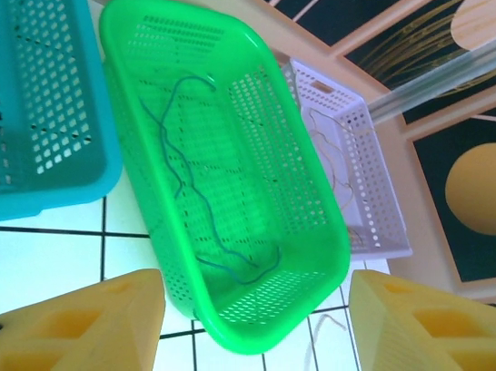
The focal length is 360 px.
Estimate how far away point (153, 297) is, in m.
0.086
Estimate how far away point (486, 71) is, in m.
0.730
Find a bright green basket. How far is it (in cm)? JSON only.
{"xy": [252, 257], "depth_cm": 47.4}
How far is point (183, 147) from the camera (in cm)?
46.3
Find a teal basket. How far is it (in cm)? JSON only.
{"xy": [40, 144], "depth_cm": 31.5}
